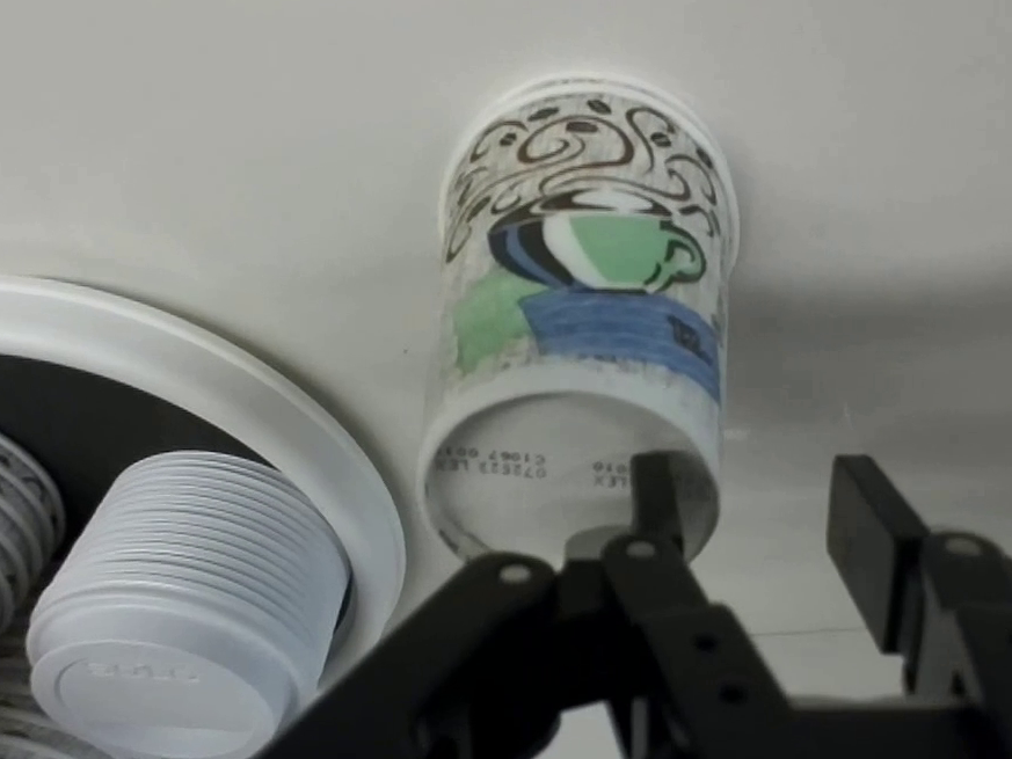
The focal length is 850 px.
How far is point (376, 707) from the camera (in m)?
0.093
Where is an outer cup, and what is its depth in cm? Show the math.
Location: (589, 196)
Edge pixels: (441, 311), (724, 331)
Size in pixels = sqrt((724 - 441)^2 + (331 - 311)^2) = 284 px
True size: about 6.3 cm
Depth = focal length * true size / size in pixels = 850 * 6.3 / 284 = 18.9 cm
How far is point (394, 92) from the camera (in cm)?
24.3
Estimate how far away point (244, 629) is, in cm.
26.7
